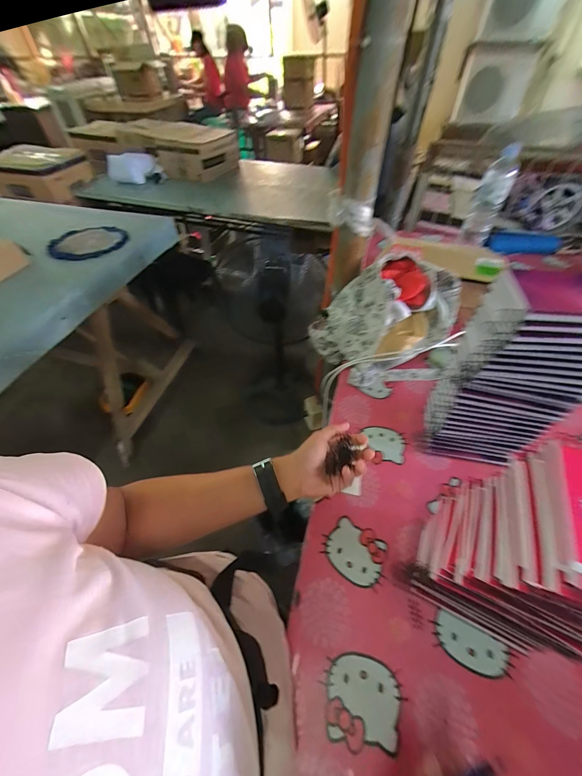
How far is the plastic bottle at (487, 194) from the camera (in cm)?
83.3
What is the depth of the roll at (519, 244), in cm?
88.9
